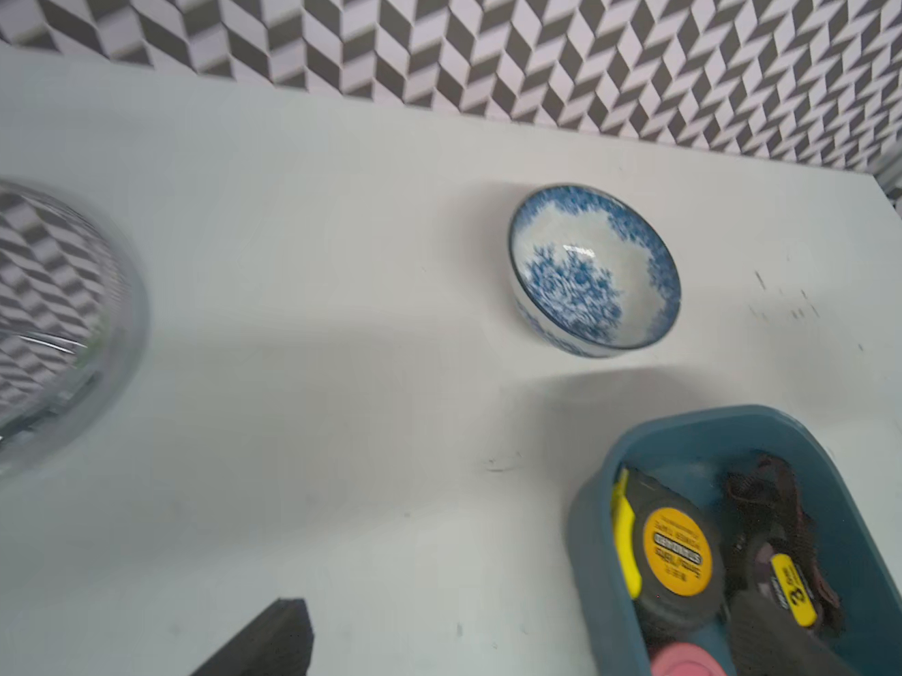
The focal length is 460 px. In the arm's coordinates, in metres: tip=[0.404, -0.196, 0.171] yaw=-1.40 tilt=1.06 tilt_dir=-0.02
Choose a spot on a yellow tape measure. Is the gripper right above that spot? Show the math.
Yellow tape measure: pixel (676, 557)
Where the gripper would land: (384, 627)
Error right in the image ≈ 0.151 m
Error up in the image ≈ 0.033 m
Image right, in the arm's axes = (cos(yaw), sin(yaw)) = (cos(-1.40), sin(-1.40)) = (0.170, -0.985)
Image up, in the arm's axes = (-sin(yaw), cos(yaw)) = (0.985, 0.170)
Move = error right × image right + error up × image up = 0.151 × (0.170, -0.985) + 0.033 × (0.985, 0.170) = (0.058, -0.143) m
New position = tip + move = (0.404, -0.196) + (0.058, -0.143) = (0.462, -0.339) m
Length of the move = √(0.058² + (-0.143)²) = 0.154 m
Lined up (within 0.02 m)? 0.154 ≥ 0.02, so no
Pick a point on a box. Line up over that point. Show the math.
Box: pixel (598, 549)
Where the gripper would land: (384, 627)
Error right in the image ≈ 0.095 m
Error up in the image ≈ 0.031 m
Image right, in the arm's axes = (cos(yaw), sin(yaw)) = (cos(-1.40), sin(-1.40)) = (0.170, -0.985)
Image up, in the arm's axes = (-sin(yaw), cos(yaw)) = (0.985, 0.170)
Move = error right × image right + error up × image up = 0.095 × (0.170, -0.985) + 0.031 × (0.985, 0.170) = (0.047, -0.088) m
New position = tip + move = (0.404, -0.196) + (0.047, -0.088) = (0.451, -0.284) m
Length of the move = √(0.047² + (-0.088)²) = 0.100 m
Lined up before the move (within 0.02 m)? 0.100 ≥ 0.02, so no
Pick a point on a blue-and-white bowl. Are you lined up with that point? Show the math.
Blue-and-white bowl: pixel (594, 268)
Where the gripper would land: (384, 627)
Error right in the image ≈ 0.131 m
Error up in the image ≈ 0.225 m
Image right, in the arm's axes = (cos(yaw), sin(yaw)) = (cos(-1.40), sin(-1.40)) = (0.170, -0.985)
Image up, in the arm's axes = (-sin(yaw), cos(yaw)) = (0.985, 0.170)
Move = error right × image right + error up × image up = 0.131 × (0.170, -0.985) + 0.225 × (0.985, 0.170) = (0.244, -0.091) m
New position = tip + move = (0.404, -0.196) + (0.244, -0.091) = (0.648, -0.287) m
Length of the move = √(0.244² + (-0.091)²) = 0.260 m
Lined up (within 0.02 m)? 0.260 ≥ 0.02, so no
